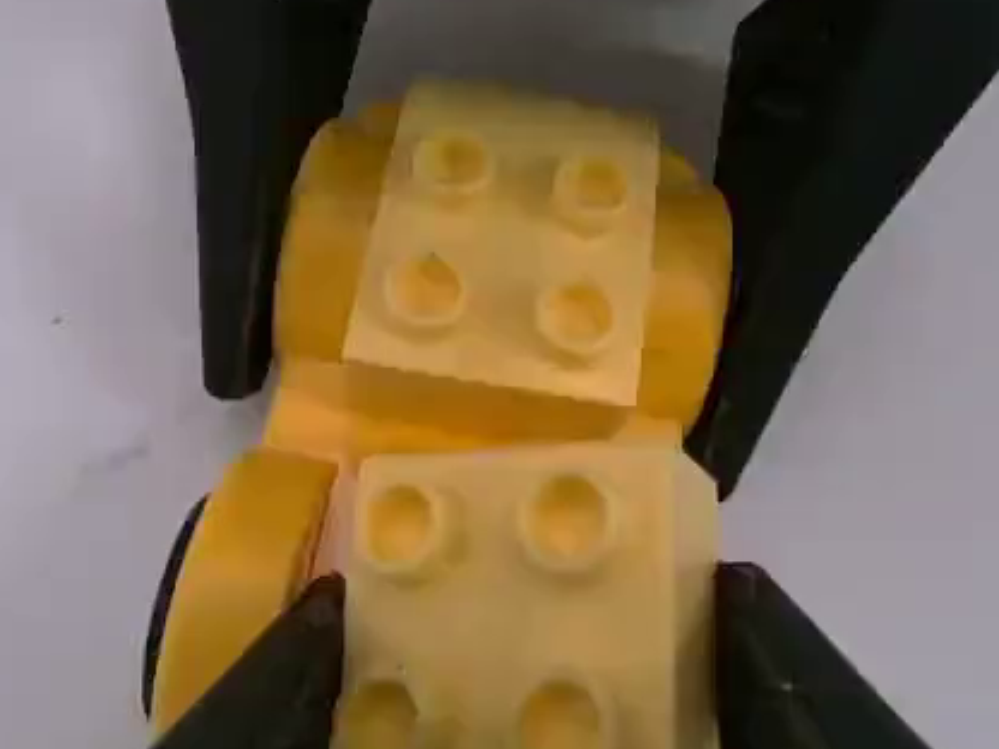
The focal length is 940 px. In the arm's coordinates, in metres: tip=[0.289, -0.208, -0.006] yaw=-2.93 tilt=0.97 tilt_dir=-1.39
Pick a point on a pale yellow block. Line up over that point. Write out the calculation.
Pale yellow block: at (515, 224)
Where the gripper would land: (536, 620)
Error right in the image ~ -0.002 m
Error up in the image ~ 0.041 m
Image right, in the arm's axes = (cos(yaw), sin(yaw)) = (cos(-2.93), sin(-2.93)) = (-0.978, -0.210)
Image up, in the arm's axes = (-sin(yaw), cos(yaw)) = (0.210, -0.978)
Move = error right * image right + error up * image up = -0.002 * (-0.978, -0.210) + 0.041 * (0.210, -0.978) = (0.011, -0.040) m
Target = tip + move = (0.289, -0.208) + (0.011, -0.040) = (0.300, -0.248) m
Length of the move = sqrt(0.011**2 + (-0.040)**2) = 0.041 m
Lined up before the move (within 0.02 m)? 0.041 >= 0.02, so no
